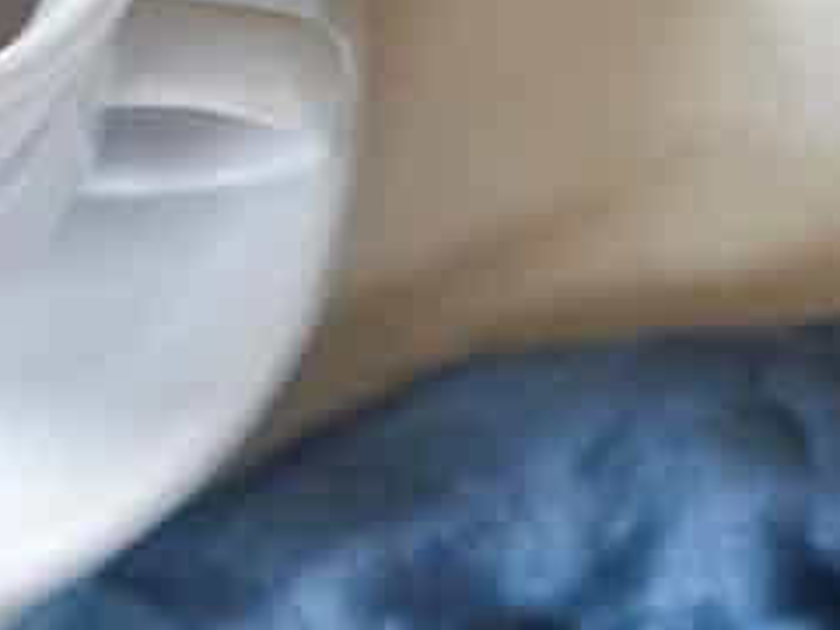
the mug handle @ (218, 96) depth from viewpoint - 54 centimeters
